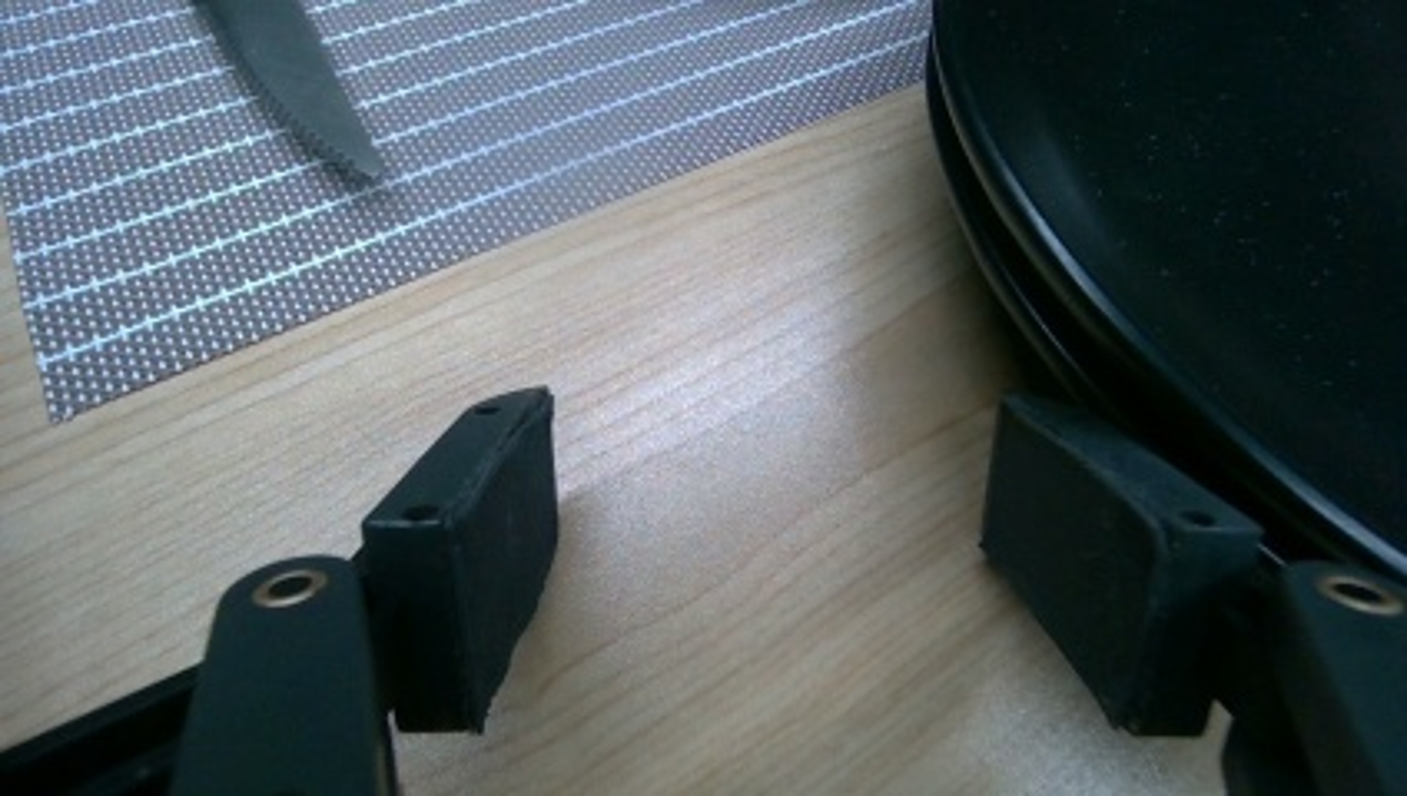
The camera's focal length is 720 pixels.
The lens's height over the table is 102 mm.
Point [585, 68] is 0 mm above the table.
